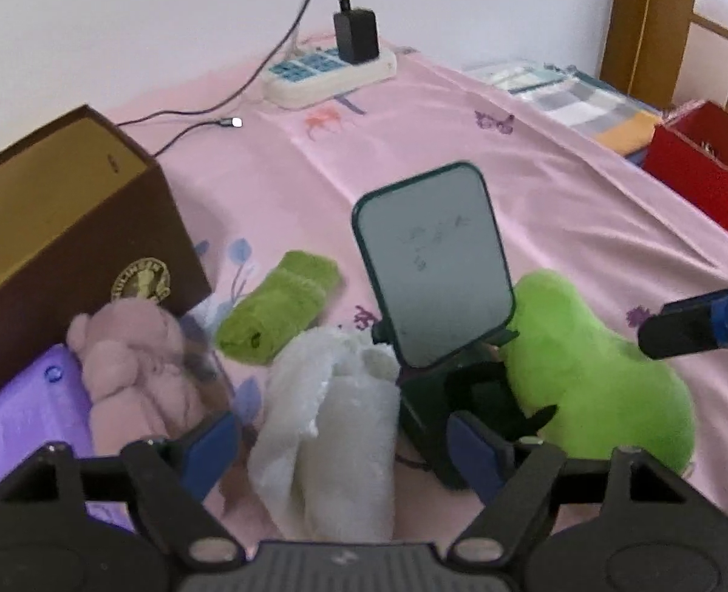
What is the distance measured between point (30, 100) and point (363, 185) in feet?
1.612

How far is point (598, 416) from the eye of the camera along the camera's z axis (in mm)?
169

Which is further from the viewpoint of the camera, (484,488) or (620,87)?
(620,87)

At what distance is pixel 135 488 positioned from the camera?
0.075 metres

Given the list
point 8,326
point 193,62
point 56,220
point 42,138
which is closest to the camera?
point 8,326

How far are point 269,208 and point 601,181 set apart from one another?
0.308 metres

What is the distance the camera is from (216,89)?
1.808ft

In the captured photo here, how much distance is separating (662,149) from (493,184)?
30.3 cm

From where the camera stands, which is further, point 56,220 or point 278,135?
point 278,135

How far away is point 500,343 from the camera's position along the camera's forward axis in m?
0.212

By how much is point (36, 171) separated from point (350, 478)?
37.5 cm

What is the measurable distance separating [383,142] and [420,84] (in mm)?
159

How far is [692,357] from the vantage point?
0.246 meters

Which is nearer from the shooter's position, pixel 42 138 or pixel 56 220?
pixel 42 138

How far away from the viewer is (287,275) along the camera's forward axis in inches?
9.86

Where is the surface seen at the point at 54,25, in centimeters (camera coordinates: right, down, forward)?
(-40.1, -36.0, 40.6)

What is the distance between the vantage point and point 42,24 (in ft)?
1.289

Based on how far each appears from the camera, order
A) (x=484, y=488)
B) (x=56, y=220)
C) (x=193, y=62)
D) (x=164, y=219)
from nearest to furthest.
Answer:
(x=484, y=488) → (x=164, y=219) → (x=56, y=220) → (x=193, y=62)

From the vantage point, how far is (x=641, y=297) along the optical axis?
11.27 inches

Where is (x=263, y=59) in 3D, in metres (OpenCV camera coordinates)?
(-0.150, -0.363, 0.612)

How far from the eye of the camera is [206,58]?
1.913 ft

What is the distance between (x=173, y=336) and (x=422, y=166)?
27.0cm

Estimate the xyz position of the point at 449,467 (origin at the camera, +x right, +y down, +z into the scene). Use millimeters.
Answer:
(43, 85, 211)
